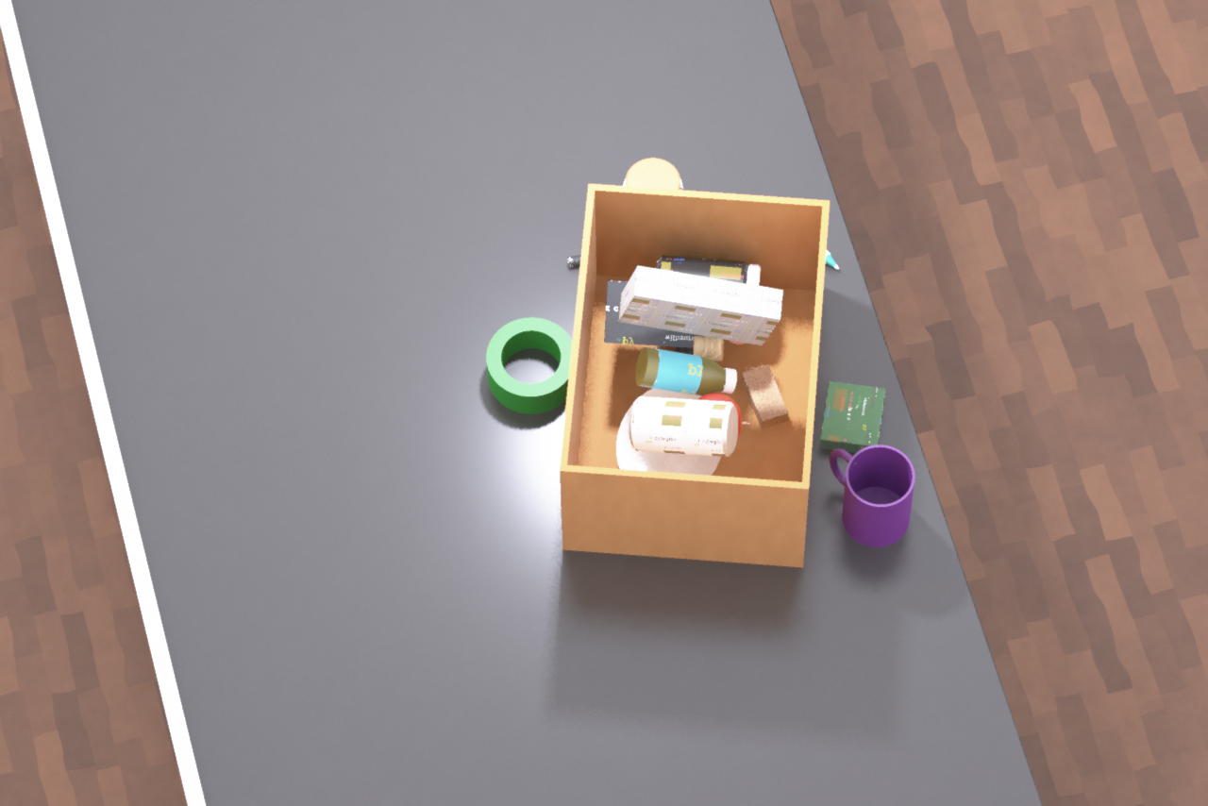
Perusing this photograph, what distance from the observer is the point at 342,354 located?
18.177 ft

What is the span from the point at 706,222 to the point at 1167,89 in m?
1.299

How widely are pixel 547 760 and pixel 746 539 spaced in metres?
0.365

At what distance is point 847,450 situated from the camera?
215.19 inches

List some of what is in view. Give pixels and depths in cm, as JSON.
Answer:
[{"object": "bottle", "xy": [682, 373], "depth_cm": 531.4}, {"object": "can", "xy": [683, 427], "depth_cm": 524.2}]

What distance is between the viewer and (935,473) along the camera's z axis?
6205 mm

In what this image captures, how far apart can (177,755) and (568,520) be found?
0.564m

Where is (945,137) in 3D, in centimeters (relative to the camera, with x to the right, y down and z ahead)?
(50.8, -39.5, 646.2)

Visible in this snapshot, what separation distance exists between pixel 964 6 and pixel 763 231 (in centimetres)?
123.2

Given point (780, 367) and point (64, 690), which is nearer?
point (780, 367)

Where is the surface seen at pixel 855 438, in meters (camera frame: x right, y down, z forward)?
(0.316, 0.044, 5.450)

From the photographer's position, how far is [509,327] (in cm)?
550.1

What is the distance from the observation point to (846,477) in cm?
532.5

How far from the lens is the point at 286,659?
17.536 ft

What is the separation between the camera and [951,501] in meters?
6.184

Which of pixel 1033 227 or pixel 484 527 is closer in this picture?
pixel 484 527

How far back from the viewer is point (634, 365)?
552.6cm
